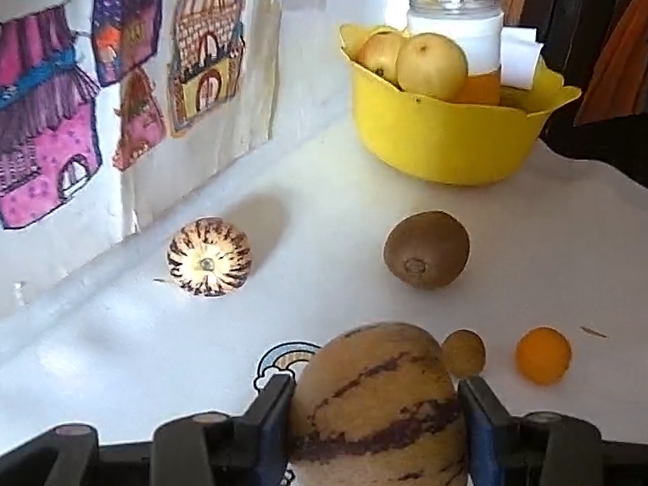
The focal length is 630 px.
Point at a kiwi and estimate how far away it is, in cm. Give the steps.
Position in the image: (429, 246)
Opposite edges: (399, 278), (457, 220)
Apparent size = √((457 − 399)² + (278 − 220)²) = 82 px
True size ≈ 5.7 cm
Depth = focal length × true size / apparent size = 630 × 5.7 / 82 = 43.8 cm
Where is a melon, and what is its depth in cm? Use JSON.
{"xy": [377, 422], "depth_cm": 12.2}
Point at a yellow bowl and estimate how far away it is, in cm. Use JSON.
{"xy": [420, 136], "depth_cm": 50.6}
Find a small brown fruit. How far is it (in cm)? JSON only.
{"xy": [466, 354], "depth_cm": 36.5}
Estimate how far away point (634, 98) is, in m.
1.067
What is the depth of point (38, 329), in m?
0.330
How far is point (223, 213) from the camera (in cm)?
46.9
